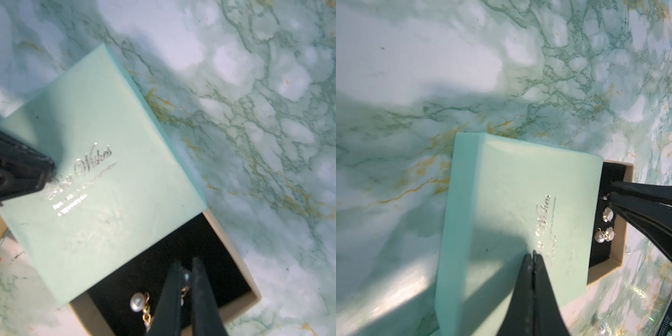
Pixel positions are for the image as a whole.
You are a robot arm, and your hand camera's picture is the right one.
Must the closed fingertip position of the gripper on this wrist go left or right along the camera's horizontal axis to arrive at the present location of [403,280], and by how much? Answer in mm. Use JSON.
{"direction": "left", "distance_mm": 61}

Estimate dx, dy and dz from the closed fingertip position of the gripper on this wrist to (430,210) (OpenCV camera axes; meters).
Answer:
(-0.050, -0.026, 0.010)

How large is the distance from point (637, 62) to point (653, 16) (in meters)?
0.077

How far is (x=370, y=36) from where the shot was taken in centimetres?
8.5

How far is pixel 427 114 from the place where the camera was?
100 mm

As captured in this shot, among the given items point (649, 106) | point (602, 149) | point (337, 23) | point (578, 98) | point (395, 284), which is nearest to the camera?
point (337, 23)

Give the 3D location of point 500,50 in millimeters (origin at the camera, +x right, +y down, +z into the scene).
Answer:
(-1, -69, 116)

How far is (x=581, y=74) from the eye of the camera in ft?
0.513

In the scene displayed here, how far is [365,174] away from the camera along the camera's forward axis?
9.1 cm

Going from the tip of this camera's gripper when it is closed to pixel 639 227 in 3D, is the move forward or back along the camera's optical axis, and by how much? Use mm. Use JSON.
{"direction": "forward", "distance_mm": 31}

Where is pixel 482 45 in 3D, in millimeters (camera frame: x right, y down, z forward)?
(-12, -67, 110)

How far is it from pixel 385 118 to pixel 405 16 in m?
0.046

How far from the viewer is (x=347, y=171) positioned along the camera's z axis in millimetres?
88

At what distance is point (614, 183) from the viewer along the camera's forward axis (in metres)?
0.133

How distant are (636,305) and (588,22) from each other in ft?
1.186

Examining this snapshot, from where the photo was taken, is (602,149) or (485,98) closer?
(485,98)

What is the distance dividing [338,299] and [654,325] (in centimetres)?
46.8

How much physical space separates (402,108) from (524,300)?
93mm

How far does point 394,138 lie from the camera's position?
0.094 metres

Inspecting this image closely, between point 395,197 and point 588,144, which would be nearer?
point 395,197

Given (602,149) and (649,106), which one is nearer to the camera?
(602,149)

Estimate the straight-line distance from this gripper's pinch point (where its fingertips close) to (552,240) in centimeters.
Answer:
2.2

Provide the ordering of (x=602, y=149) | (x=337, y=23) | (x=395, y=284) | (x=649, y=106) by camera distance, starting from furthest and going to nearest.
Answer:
(x=649, y=106) > (x=602, y=149) > (x=395, y=284) > (x=337, y=23)

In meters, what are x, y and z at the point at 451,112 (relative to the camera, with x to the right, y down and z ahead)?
(-0.027, -0.029, 0.106)

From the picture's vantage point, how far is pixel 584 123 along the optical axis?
16.4 cm

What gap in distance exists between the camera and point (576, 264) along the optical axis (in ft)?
0.399
